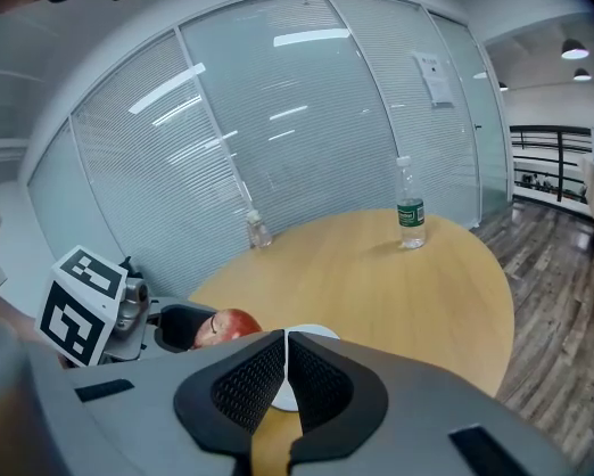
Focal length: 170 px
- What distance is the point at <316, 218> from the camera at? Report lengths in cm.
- about 109.6 cm
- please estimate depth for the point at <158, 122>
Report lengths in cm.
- about 76.6 cm
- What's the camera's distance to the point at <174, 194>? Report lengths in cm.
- about 91.0 cm
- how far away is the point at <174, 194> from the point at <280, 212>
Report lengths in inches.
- about 26.8 in
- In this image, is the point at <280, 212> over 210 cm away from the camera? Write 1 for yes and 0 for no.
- 0
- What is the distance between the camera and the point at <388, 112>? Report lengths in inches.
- about 38.0 in
